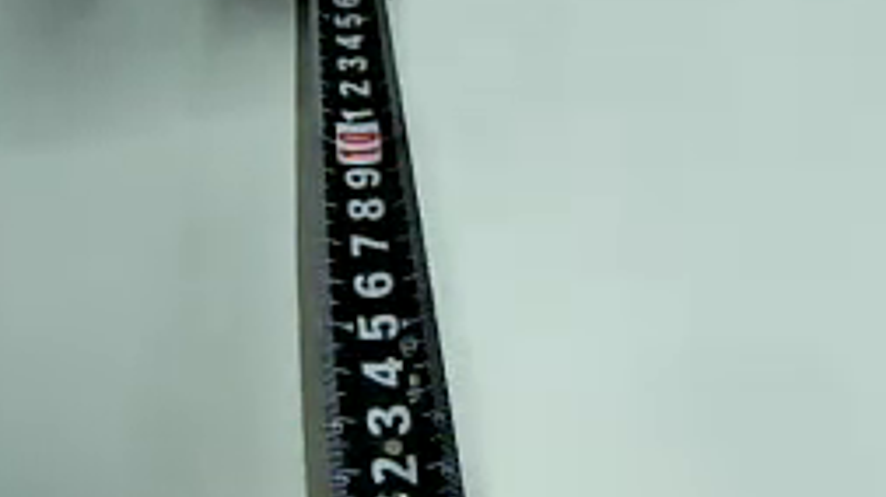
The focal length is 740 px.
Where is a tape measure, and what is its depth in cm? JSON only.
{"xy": [390, 446], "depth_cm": 12.0}
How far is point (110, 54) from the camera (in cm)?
21.7
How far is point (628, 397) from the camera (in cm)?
15.0
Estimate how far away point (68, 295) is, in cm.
16.0
